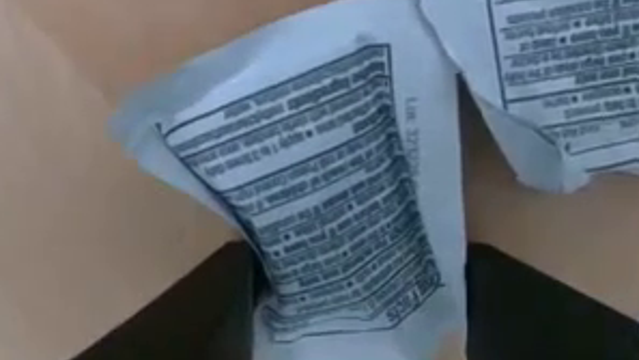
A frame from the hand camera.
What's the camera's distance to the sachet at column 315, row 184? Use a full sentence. The distance between the camera and the sachet at column 315, row 184 comes out to 10 cm.
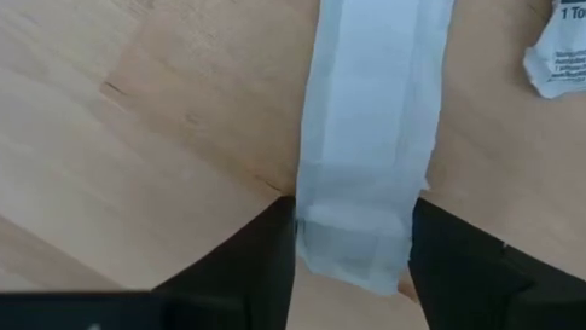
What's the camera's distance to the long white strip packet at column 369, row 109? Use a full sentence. The distance between the camera and the long white strip packet at column 369, row 109 comes out to 10 cm.
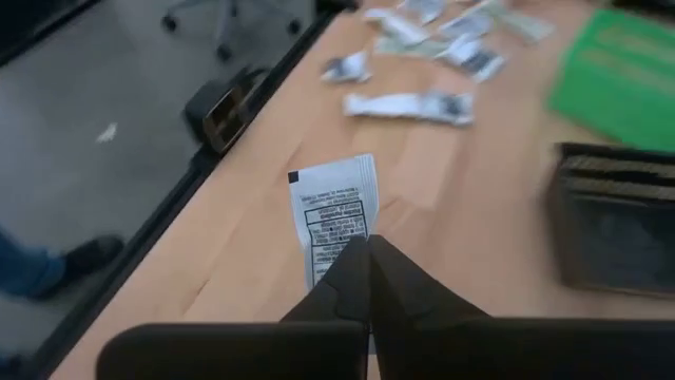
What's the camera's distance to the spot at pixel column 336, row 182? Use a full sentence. The distance between the camera and the spot at pixel column 336, row 182 comes out to 11 cm.
